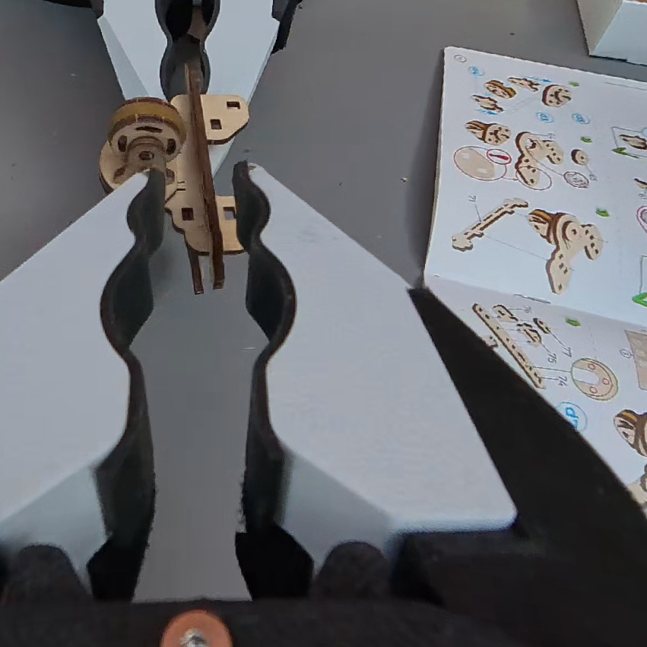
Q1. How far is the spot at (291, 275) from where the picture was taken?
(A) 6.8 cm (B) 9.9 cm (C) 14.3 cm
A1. (B) 9.9 cm

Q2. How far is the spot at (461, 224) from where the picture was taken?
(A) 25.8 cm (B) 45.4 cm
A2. (A) 25.8 cm

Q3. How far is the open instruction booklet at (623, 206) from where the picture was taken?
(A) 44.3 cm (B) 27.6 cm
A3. (B) 27.6 cm

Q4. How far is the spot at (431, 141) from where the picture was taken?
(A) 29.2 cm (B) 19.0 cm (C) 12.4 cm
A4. (A) 29.2 cm

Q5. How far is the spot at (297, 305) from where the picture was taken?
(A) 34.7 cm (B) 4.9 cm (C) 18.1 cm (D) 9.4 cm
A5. (D) 9.4 cm

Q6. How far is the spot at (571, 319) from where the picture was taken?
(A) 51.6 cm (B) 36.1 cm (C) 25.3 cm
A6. (C) 25.3 cm

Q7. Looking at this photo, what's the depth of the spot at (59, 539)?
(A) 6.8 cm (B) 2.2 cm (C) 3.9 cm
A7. (A) 6.8 cm

